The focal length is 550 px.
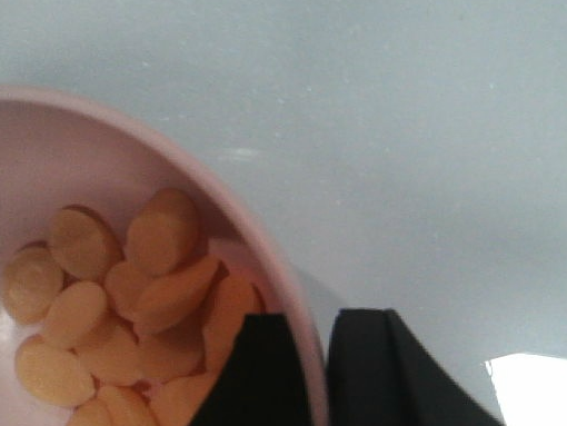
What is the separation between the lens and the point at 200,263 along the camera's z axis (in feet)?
0.458

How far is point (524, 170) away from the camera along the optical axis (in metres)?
0.153

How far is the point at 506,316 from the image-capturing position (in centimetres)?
15.7

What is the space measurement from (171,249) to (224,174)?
4.3 cm

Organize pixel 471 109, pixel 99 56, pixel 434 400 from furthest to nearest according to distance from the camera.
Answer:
pixel 99 56 → pixel 471 109 → pixel 434 400

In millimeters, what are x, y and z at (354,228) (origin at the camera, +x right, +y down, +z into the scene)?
(21, 5, 164)

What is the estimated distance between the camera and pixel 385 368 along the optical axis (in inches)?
3.56

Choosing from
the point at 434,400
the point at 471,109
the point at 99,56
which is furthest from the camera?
the point at 99,56

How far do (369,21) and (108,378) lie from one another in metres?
0.122

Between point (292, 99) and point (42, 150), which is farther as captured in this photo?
point (292, 99)

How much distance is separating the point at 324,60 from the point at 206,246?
0.067m

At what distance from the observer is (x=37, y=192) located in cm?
13.4

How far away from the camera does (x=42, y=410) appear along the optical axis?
0.493ft

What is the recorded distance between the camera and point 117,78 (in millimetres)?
177

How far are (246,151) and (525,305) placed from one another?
0.308 feet

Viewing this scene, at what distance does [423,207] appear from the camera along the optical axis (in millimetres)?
160

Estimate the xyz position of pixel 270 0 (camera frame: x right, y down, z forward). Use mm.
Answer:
(-4, -64, 166)

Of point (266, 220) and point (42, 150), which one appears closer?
point (42, 150)

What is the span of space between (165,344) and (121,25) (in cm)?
10.1

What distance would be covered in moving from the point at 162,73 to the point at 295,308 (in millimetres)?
97

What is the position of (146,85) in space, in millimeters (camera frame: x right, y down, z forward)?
(-43, -40, 175)

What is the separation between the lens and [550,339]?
154 millimetres

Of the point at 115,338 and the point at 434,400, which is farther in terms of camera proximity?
the point at 115,338
